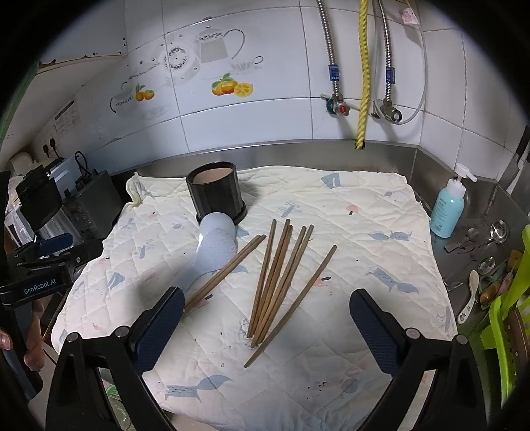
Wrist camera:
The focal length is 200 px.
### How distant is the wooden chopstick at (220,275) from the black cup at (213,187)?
roughly 156mm

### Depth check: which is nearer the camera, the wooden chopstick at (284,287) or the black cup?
the wooden chopstick

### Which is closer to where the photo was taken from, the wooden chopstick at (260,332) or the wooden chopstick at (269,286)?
the wooden chopstick at (260,332)

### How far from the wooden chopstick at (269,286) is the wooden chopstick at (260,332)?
roughly 73mm

